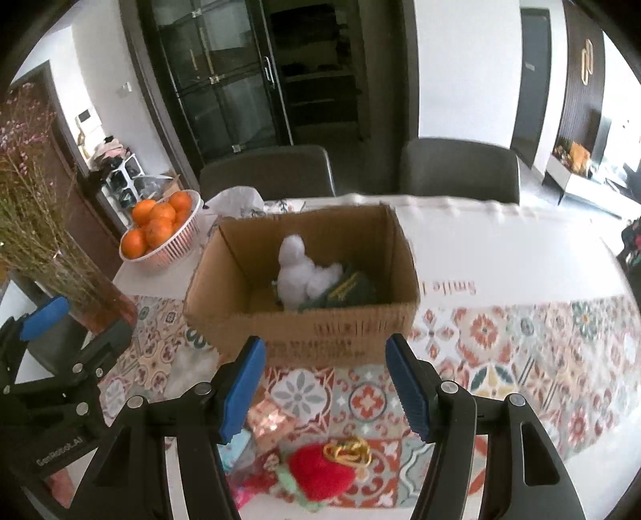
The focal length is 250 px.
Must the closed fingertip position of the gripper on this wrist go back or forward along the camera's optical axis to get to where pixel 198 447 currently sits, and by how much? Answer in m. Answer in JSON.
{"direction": "back", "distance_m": 0.080}

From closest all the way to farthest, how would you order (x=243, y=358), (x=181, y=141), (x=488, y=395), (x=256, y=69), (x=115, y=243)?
(x=243, y=358) → (x=488, y=395) → (x=256, y=69) → (x=181, y=141) → (x=115, y=243)

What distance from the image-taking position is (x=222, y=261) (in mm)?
323

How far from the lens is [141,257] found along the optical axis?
0.428 meters

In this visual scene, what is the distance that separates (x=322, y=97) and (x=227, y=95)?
182.7 centimetres

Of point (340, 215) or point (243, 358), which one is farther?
point (340, 215)

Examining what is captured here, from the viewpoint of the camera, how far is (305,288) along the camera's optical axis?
0.330 m

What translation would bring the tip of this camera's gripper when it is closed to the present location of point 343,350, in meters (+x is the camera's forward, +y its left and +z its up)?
(0.135, -0.020, -0.046)

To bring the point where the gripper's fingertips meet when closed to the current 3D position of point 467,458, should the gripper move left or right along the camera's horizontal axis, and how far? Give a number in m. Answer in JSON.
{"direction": "right", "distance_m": 0.037}

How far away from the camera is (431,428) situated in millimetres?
62

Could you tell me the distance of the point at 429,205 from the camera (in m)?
0.508

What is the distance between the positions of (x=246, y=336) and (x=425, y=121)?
132.3cm

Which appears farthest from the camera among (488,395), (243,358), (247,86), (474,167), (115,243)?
(115,243)

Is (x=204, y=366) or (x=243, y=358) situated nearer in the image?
(x=243, y=358)

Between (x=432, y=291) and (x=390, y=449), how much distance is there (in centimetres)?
25.2

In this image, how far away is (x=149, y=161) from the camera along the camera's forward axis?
1317 millimetres

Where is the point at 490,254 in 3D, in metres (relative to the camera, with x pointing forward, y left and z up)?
(0.403, -0.324, 0.041)

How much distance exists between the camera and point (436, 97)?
91.1cm

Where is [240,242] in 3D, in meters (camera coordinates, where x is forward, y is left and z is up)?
(0.333, 0.119, 0.047)

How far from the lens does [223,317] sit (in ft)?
0.704

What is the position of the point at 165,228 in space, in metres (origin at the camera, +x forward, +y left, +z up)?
(0.434, 0.332, 0.099)

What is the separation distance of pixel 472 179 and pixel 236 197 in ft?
1.870

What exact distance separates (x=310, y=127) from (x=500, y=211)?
9.800ft

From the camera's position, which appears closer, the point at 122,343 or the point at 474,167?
the point at 122,343

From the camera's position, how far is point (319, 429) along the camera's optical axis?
0.897ft

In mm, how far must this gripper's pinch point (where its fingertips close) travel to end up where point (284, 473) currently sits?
186

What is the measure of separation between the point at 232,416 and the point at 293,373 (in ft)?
0.886
